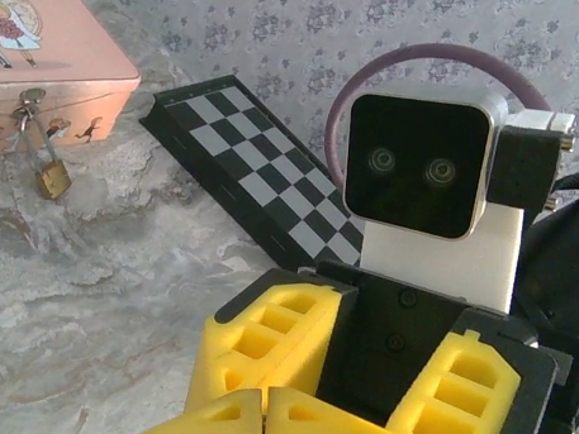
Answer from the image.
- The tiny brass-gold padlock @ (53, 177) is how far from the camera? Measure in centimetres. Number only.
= 42.3
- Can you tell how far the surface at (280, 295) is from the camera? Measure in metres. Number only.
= 0.148
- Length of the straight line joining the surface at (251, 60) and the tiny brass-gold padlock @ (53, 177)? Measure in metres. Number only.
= 0.435
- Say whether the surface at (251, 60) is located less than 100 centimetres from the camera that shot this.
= yes
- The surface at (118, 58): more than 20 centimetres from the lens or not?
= yes
